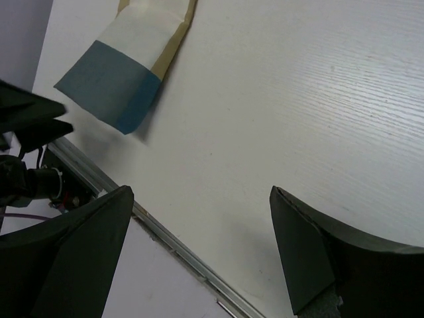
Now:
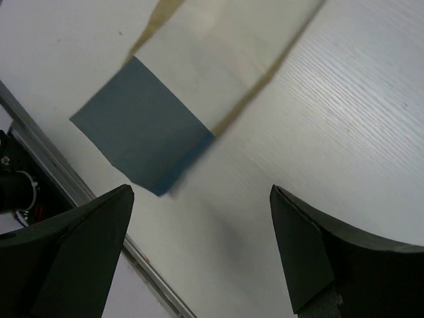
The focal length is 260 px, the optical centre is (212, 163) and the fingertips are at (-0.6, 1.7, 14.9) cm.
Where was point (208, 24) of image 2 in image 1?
[143, 7]
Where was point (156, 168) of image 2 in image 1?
[116, 106]
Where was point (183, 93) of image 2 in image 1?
[126, 49]
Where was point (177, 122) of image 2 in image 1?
[125, 71]
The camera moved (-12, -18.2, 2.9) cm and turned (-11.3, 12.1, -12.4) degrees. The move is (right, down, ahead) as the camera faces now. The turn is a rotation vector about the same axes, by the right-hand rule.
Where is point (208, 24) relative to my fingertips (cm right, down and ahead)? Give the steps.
Match in image 1: (143, 7)
Lens distortion: small
With the camera's turn undone = (143, 7) rotated by (11.3, -12.1, 12.4) degrees = (114, -112)
Parallax in y = -112 - 24 = -136 px
Pixels from centre = -112 - 163 = -275 px
Depth = (focal length * move down - pixels from centre * move ahead) / parallax = (260 * (-18.2) - (-275) * 2.9) / (-136) = (-4732 - (-797.5)) / (-136) = -3934.5 / (-136) = 28.9 cm
Right of the camera = (x - centre x) * depth / focal length = (208 - 212) * 28.9 / 260 = -0.4 cm
Down from the camera = (y - centre y) * depth / focal length = (24 - 163) * 28.9 / 260 = -15.5 cm
From the fingertips = (right, down, depth) - fingertips = (-0.4, -15.5, 28.9) - (-0.6, 1.7, 14.9) = (0.2, -17.2, 14.0) cm
If I closed now, would that point be between the fingertips? no
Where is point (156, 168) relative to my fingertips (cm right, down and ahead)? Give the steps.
Match in image 1: (116, 106)
Lens distortion: small
With the camera's turn undone = (116, 106) rotated by (11.3, -12.1, 12.4) degrees = (61, 9)
Parallax in y = 9 - 168 = -159 px
Pixels from centre = 9 - 163 = -154 px
Depth = (focal length * move down - pixels from centre * move ahead) / parallax = (260 * (-18.2) - (-154) * 2.9) / (-159) = (-4732 - (-446.6)) / (-159) = -4285.4 / (-159) = 27.0 cm
Right of the camera = (x - centre x) * depth / focal length = (156 - 212) * 27.0 / 260 = -5.8 cm
Down from the camera = (y - centre y) * depth / focal length = (168 - 163) * 27.0 / 260 = 0.5 cm
From the fingertips = (right, down, depth) - fingertips = (-5.8, 0.5, 27.0) - (-0.6, 1.7, 14.9) = (-5.2, -1.2, 12.1) cm
If I closed now, would that point be between the fingertips? no
